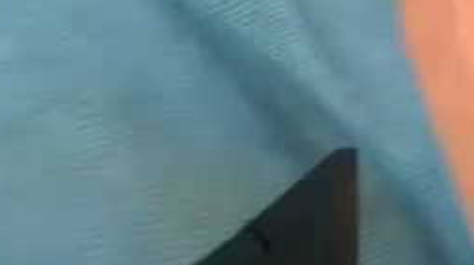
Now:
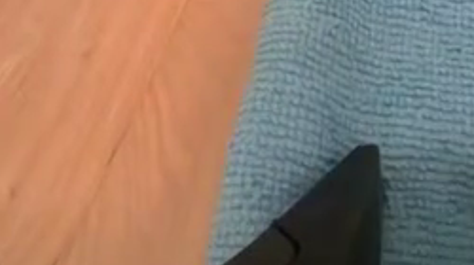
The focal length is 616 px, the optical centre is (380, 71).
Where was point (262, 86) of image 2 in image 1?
out of view
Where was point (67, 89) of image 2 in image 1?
out of view
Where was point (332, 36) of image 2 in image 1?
out of view
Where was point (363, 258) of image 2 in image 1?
on the gripper
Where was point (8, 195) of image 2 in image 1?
out of view
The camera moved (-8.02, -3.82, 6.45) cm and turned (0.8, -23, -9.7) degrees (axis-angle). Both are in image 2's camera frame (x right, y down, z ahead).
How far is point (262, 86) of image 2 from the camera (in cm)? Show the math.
In image 1: out of view, so can't triangulate
Estimated depth ≈ 10.8 cm
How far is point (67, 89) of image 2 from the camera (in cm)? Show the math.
In image 1: out of view, so can't triangulate
Estimated depth ≈ 10.8 cm
